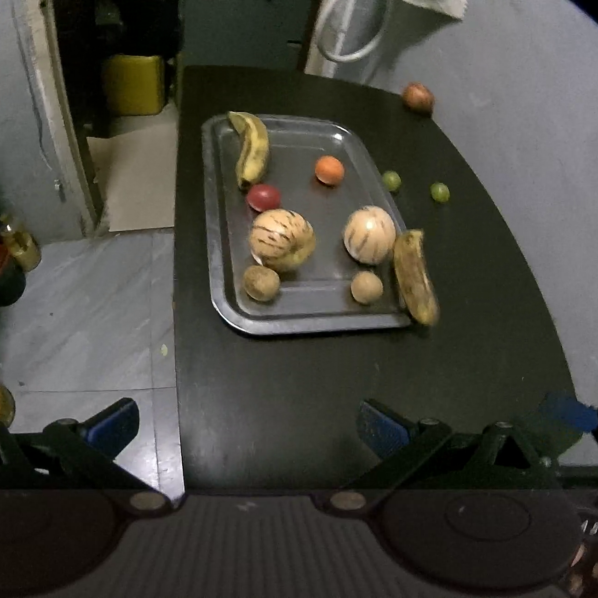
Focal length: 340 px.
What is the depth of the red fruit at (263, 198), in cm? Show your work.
True size ≈ 3.3 cm
Opposite edges: (246, 198), (280, 198)
Size in the image = 280 - 246 = 34 px
Distance = focal length * true size / size in the image = 340 * 3.3 / 34 = 33.0 cm
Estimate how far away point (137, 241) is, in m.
1.221
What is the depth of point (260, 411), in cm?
24.7
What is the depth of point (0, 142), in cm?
71.2
